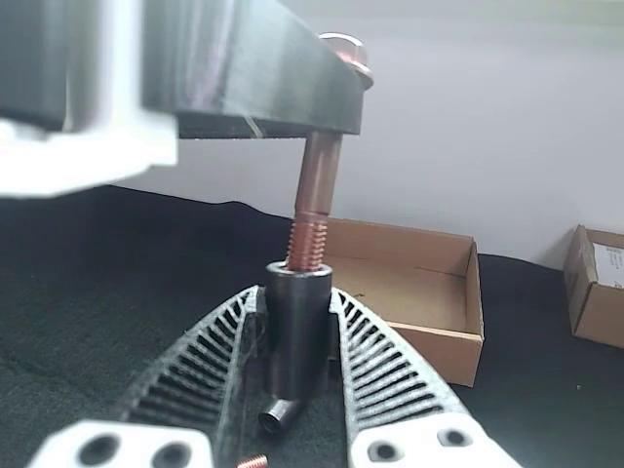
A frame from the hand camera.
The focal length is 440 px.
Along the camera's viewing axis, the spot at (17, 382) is 11.9 inches out.
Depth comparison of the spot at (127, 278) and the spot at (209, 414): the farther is the spot at (127, 278).
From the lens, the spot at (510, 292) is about 16.2 inches away.
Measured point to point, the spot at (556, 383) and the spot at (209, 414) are 12.3 inches apart.
